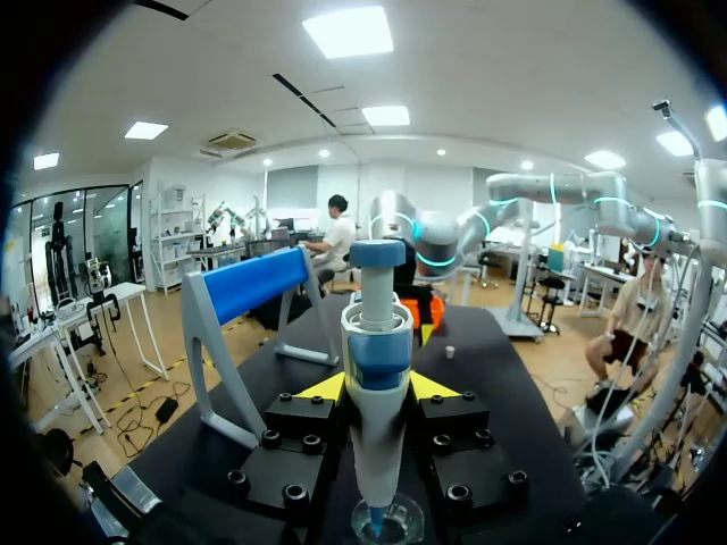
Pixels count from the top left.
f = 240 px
- Measured from the camera, is point (377, 137) farther than point (322, 151)?
- no
- Who's closer to the camera, point (533, 157) or point (217, 243)?
- point (533, 157)
- What distance is point (528, 159) from the camera at?
- around 11.1 ft
- From the camera's point of view, is point (549, 159) or point (291, 193) farther away?
- point (291, 193)
- What's the length of the vector from point (533, 157) to point (217, 243)?
- around 21.6 ft
- Estimate the distance that separates point (549, 159) and point (377, 137).
- around 10.2 ft
